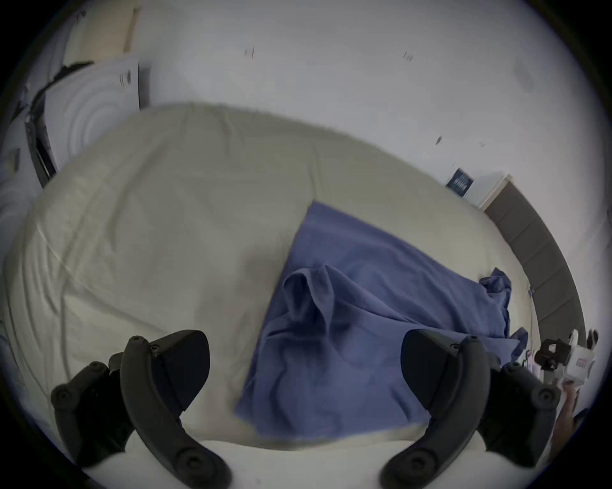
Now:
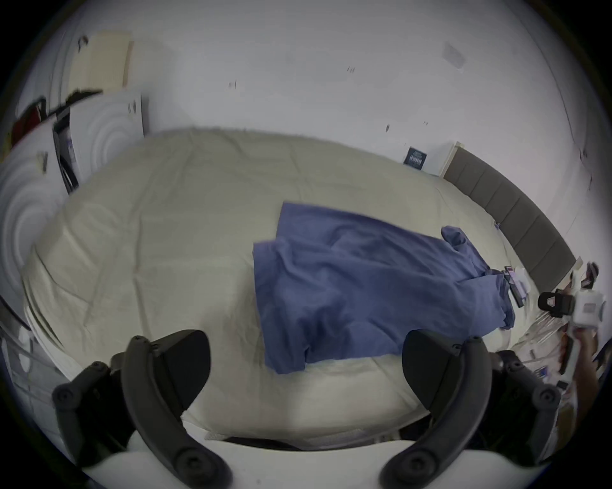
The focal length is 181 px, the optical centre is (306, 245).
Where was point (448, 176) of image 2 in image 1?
[491, 212]
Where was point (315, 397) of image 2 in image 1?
out of view
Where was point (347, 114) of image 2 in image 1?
[394, 112]
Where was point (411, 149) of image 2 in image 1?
[459, 171]
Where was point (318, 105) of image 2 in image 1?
[359, 93]
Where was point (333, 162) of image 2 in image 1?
[371, 186]
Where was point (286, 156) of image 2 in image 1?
[298, 168]
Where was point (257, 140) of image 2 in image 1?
[264, 130]
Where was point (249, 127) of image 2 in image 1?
[264, 108]
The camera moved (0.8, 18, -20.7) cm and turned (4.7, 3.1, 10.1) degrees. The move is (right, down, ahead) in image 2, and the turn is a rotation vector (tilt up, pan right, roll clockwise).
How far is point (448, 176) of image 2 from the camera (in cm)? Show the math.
Same point in image 1: (491, 212)
Lens distortion: too large to triangulate
Depth: about 101.9 cm
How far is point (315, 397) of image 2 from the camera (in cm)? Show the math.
Same point in image 1: out of view, so can't triangulate
Depth: about 14.9 cm
